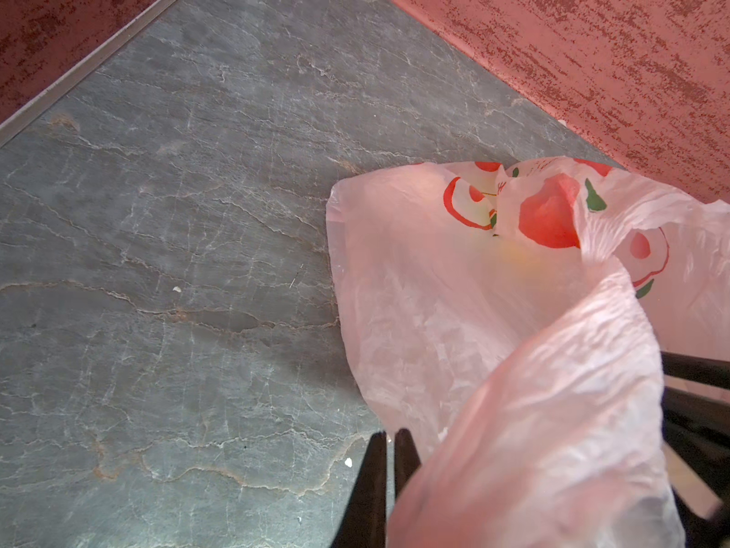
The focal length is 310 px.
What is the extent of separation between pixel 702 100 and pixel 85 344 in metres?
0.80

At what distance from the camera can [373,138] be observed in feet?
1.22

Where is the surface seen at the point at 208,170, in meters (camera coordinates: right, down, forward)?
(-0.144, -0.090, 0.300)

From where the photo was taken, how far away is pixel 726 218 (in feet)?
0.57

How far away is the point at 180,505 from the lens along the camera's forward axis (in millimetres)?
220

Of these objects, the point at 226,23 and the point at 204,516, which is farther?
the point at 226,23

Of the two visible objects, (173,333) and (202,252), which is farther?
(202,252)

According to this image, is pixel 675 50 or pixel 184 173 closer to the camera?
pixel 184 173

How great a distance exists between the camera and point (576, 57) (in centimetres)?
45.0

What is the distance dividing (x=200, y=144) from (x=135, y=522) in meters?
0.28

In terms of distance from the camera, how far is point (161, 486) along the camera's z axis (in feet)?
0.72

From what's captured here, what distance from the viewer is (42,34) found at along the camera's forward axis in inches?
12.12

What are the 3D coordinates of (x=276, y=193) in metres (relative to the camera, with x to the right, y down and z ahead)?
(-0.086, -0.075, 0.313)

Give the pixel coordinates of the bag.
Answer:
(477, 308)

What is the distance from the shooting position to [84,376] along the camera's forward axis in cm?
22.9

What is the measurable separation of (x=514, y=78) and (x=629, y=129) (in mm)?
221

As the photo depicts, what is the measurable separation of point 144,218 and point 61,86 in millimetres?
137

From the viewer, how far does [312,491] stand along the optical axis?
242 mm
